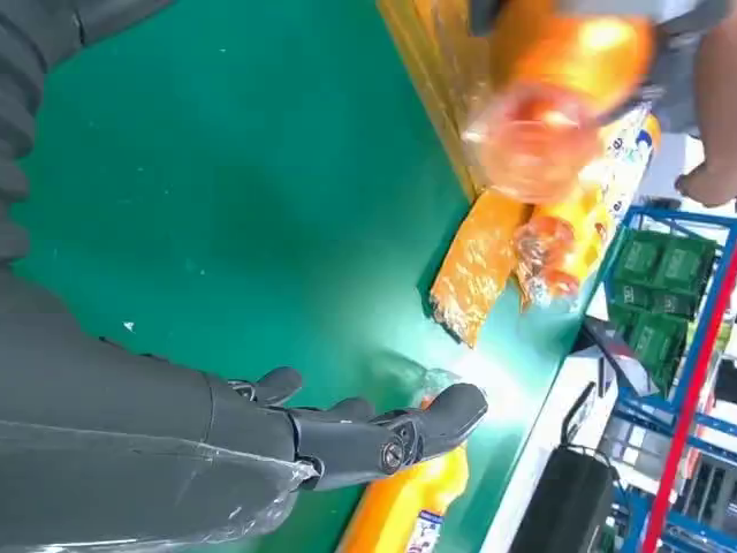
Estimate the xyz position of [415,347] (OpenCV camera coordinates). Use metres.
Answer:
(0.043, 0.065, 0.460)

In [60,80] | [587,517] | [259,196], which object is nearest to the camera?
[60,80]

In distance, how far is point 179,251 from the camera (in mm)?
262

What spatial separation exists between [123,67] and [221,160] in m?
0.064

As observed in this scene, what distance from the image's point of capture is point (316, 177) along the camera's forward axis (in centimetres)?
32.5

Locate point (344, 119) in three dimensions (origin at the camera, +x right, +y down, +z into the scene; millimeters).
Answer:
(-16, -105, 334)

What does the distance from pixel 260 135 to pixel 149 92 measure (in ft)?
0.221

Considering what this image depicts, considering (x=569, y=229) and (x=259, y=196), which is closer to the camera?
(x=259, y=196)

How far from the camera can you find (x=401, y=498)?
0.410 meters

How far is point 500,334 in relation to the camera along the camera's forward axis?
606 millimetres

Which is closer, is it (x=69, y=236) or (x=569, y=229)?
(x=69, y=236)

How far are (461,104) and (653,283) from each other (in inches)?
112.93

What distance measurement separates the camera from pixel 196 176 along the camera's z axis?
0.856ft

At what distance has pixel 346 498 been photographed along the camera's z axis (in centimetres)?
42.7

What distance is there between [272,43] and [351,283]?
0.172 metres

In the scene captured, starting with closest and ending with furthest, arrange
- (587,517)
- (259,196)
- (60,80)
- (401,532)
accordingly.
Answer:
(60,80), (259,196), (401,532), (587,517)

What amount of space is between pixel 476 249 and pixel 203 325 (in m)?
0.303

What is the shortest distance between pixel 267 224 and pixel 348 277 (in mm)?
88

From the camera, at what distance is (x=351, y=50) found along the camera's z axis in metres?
0.325

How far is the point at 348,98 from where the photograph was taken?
333 mm

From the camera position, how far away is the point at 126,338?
25.0cm

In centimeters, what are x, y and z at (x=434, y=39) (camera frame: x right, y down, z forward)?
(5.0, -18.0, 37.8)

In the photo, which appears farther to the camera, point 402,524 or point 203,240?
point 402,524
